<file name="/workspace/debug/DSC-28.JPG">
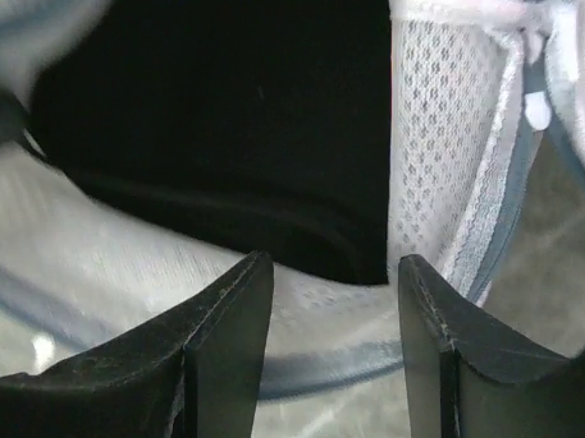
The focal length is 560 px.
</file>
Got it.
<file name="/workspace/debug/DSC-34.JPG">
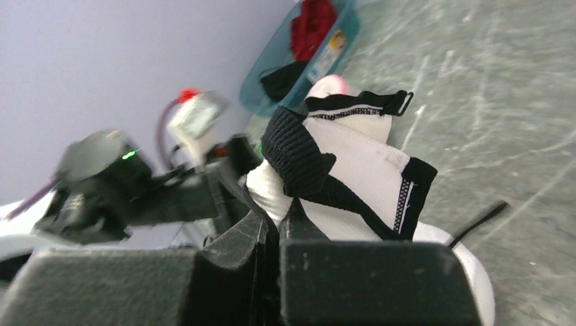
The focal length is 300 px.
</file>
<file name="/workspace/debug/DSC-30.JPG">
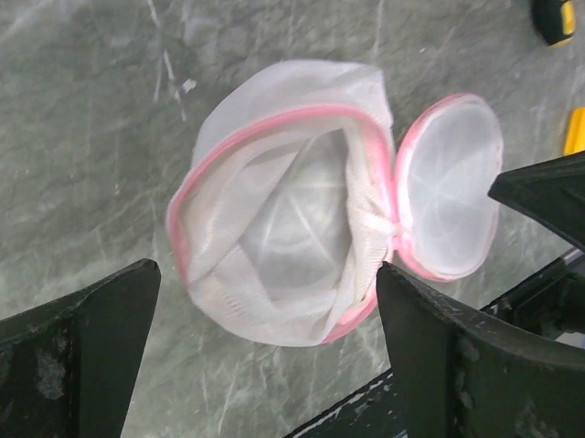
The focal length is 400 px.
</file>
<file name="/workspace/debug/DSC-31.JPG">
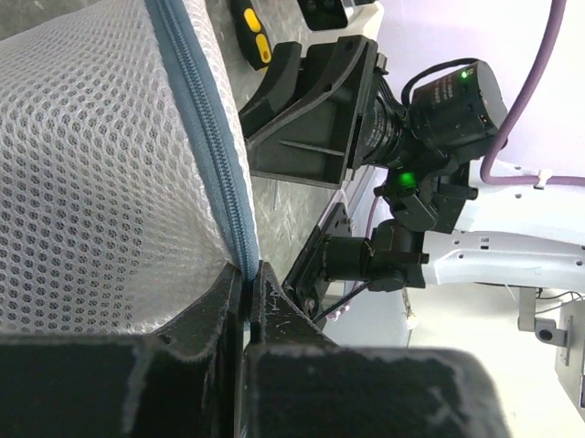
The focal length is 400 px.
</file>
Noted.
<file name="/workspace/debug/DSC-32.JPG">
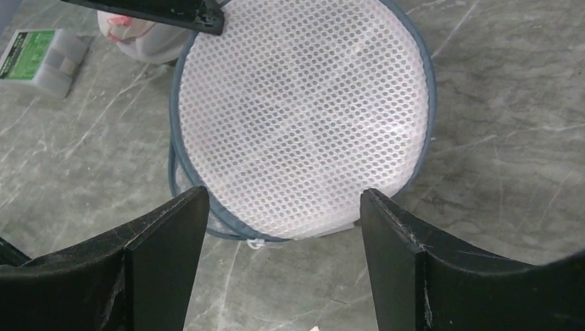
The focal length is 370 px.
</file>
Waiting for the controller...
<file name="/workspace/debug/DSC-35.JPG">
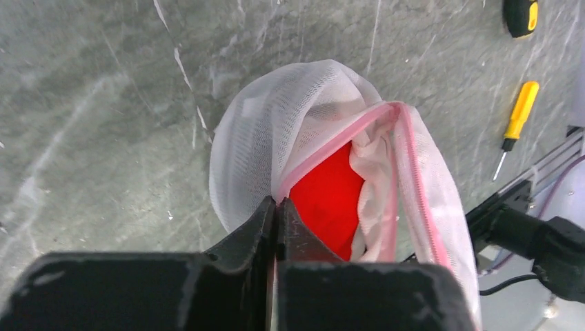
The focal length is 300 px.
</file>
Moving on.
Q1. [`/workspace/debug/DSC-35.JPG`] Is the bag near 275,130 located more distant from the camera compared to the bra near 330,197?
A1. no

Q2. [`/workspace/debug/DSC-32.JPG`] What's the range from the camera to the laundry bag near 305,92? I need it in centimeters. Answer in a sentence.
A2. Relative to the camera, the laundry bag near 305,92 sits at a depth of 22.5 cm.

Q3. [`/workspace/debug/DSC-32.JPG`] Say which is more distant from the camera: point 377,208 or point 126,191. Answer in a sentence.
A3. Looking at point 377,208 and point 126,191, the one further back is point 126,191.

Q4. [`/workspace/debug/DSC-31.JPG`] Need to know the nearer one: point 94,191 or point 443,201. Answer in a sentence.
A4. Between point 94,191 and point 443,201, the lens is nearest to point 94,191.

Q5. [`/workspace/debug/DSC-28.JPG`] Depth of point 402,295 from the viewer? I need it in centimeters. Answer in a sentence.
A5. From the lens, point 402,295 is about 12.9 cm away.

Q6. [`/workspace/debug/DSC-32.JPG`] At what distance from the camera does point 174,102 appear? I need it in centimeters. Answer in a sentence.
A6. The range from the camera to point 174,102 is 23.1 cm.

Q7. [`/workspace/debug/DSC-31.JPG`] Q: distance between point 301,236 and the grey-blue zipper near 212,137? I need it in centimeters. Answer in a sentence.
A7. The vector from point 301,236 to the grey-blue zipper near 212,137 has a length of 43.2 cm.

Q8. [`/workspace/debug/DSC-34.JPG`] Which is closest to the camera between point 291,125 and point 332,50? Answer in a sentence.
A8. Of point 332,50 and point 291,125, the one nearer the lens is point 291,125.

